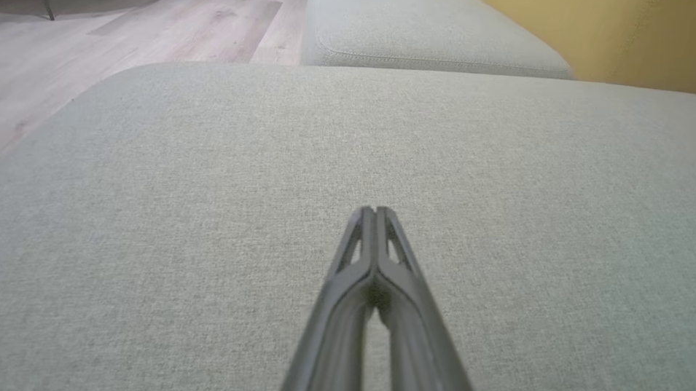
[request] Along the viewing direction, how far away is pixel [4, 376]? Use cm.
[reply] roughly 16.7cm
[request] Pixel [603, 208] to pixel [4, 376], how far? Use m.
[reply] roughly 0.376m
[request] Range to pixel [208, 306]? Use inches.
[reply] roughly 7.7in
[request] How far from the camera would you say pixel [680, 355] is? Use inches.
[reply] roughly 7.4in
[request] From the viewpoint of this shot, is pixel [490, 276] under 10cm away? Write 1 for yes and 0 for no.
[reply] 0
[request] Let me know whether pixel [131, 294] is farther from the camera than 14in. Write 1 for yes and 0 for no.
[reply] 0
